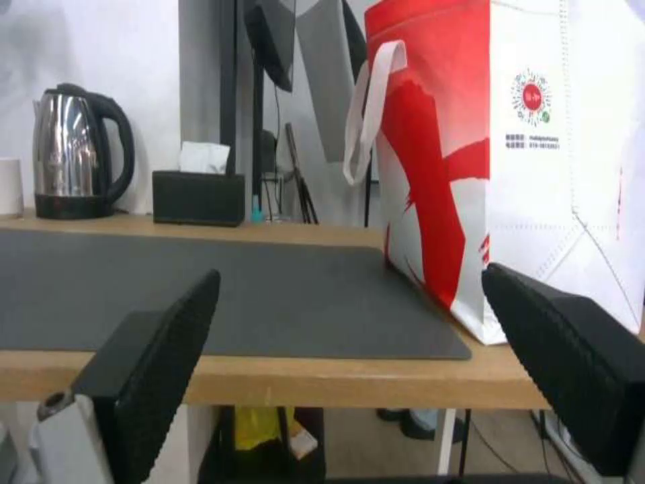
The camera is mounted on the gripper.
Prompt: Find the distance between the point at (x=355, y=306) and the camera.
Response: 40.2 cm

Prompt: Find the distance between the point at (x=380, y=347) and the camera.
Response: 31.3 cm

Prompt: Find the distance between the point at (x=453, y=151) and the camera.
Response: 33.5 cm

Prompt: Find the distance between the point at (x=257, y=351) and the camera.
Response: 29.7 cm

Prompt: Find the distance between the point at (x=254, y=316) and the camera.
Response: 36.0 cm

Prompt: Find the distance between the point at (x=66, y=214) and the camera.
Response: 74.7 cm

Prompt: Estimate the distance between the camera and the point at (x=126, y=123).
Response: 80.3 cm

